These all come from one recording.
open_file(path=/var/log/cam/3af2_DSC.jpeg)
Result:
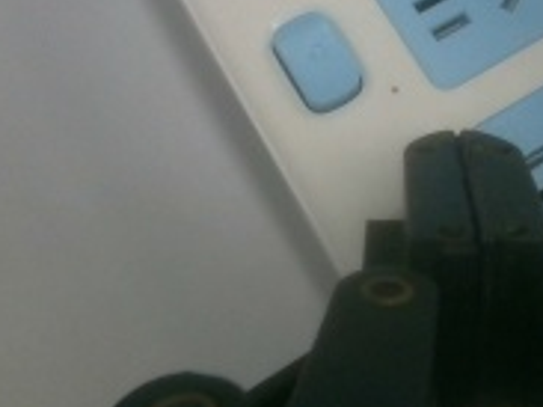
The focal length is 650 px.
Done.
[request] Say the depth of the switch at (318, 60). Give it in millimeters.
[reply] roughly 116 millimetres
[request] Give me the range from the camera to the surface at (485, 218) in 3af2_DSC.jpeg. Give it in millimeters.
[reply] roughly 76 millimetres
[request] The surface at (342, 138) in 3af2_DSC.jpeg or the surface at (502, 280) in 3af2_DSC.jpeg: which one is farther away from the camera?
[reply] the surface at (342, 138) in 3af2_DSC.jpeg
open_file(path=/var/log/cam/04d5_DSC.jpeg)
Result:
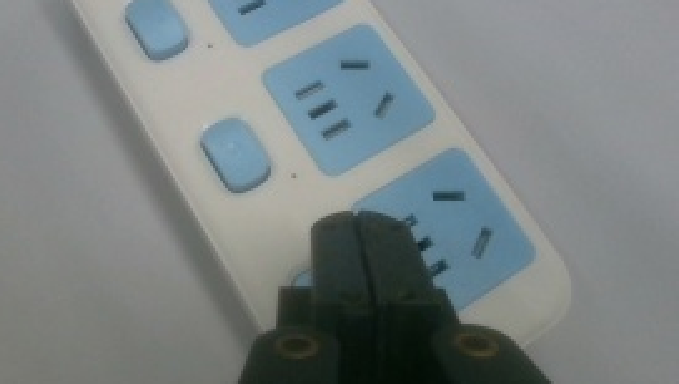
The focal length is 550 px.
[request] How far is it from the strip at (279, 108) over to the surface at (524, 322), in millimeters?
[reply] roughly 78 millimetres
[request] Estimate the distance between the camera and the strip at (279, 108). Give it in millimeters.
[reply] roughly 139 millimetres
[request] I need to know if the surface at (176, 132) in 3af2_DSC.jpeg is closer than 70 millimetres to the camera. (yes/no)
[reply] no
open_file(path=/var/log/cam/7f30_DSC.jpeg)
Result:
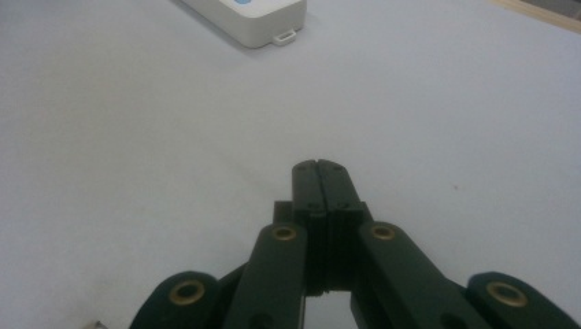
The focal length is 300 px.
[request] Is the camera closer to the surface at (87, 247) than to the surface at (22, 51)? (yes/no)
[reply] yes
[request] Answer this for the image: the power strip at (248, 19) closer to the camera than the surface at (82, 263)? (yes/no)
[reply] no
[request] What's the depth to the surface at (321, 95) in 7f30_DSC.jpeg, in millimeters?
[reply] roughly 227 millimetres
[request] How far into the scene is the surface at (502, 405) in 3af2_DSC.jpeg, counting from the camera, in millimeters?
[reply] roughly 80 millimetres
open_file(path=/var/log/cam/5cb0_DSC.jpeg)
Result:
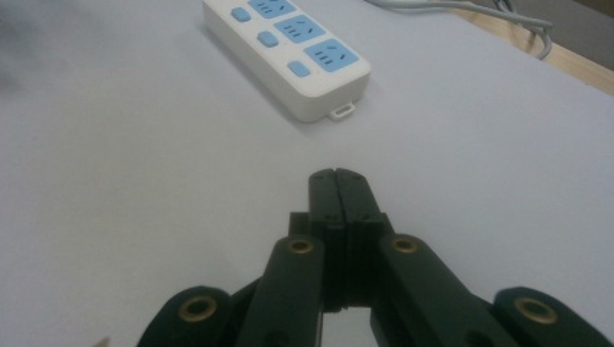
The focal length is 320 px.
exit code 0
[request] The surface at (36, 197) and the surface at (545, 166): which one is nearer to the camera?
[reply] the surface at (36, 197)
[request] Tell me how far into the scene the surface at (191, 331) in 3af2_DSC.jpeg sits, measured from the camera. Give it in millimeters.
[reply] roughly 144 millimetres
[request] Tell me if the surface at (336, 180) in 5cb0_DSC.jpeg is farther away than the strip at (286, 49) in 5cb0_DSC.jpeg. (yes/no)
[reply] no
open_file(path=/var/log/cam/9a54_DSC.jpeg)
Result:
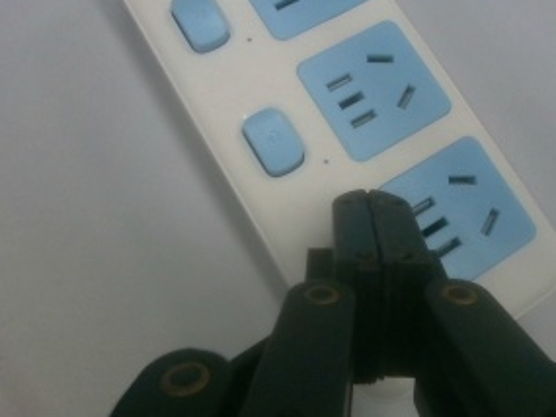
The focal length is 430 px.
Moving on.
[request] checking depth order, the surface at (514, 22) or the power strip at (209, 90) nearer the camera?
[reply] the power strip at (209, 90)
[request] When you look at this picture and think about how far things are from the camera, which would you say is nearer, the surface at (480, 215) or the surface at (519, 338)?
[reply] the surface at (519, 338)
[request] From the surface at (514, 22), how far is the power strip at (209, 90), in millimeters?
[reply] roughly 123 millimetres
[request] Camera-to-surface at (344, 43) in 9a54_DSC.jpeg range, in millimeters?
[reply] roughly 121 millimetres
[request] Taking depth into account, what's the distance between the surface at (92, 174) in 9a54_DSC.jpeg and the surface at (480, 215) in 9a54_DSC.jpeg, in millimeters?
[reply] roughly 122 millimetres
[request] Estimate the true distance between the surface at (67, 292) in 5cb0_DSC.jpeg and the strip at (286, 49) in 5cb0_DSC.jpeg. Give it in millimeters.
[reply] roughly 215 millimetres
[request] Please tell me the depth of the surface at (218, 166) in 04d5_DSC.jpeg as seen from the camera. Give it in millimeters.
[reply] roughly 130 millimetres
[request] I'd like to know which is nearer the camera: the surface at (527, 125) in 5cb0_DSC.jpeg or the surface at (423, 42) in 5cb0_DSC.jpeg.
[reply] the surface at (527, 125) in 5cb0_DSC.jpeg
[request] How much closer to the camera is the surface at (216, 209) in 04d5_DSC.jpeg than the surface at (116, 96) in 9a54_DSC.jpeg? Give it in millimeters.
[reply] 24 millimetres
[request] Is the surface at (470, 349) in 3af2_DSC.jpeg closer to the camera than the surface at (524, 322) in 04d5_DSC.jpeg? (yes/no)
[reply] yes
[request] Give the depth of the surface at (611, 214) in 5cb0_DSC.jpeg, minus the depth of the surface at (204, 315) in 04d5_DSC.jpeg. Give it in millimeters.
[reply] 81 millimetres
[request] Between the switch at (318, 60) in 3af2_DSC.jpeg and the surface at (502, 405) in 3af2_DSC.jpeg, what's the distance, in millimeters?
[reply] roughly 66 millimetres
